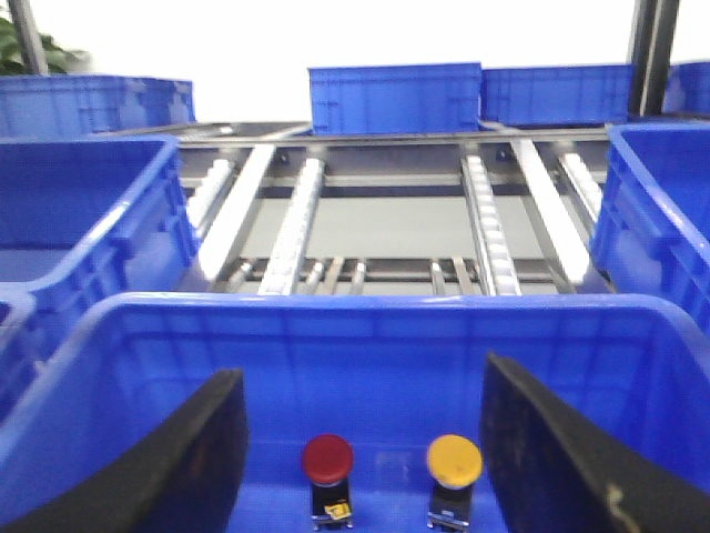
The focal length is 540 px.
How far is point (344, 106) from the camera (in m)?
1.408
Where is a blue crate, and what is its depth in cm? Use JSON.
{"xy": [383, 372], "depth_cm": 43.7}
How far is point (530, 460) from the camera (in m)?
0.089
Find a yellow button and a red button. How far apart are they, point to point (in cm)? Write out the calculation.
Yellow button: pixel (455, 461), depth ≈ 38.7 cm
Red button: pixel (326, 460), depth ≈ 39.6 cm
Difference across the image ≈ 9.1 cm
Depth difference = 39.6 - 38.7 = 0.9 cm
Total distance = sqrt(difference across the image^2 + depth difference^2) = sqrt(9.1^2 + 0.9^2) = 9.1 cm
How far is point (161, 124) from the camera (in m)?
1.705
